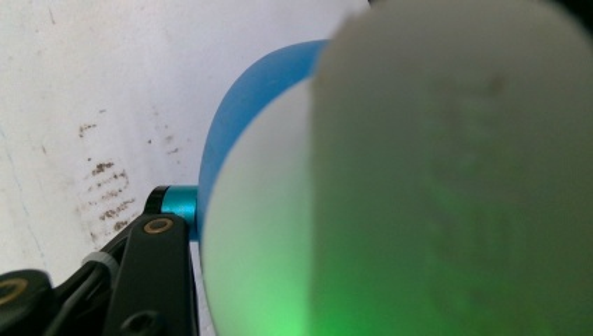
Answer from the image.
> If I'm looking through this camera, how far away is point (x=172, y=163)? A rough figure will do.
226mm.
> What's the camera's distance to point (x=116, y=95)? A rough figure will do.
232mm.
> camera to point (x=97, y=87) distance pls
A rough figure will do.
233mm.
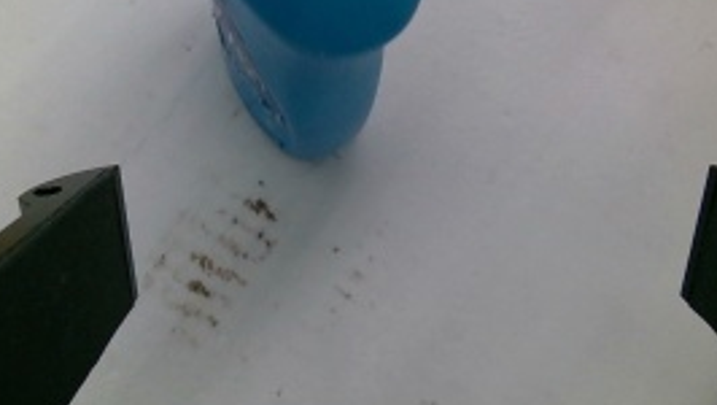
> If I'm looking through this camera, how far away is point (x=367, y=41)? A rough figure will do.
136mm.
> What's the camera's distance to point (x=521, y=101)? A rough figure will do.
293mm.
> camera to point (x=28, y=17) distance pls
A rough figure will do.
271mm.
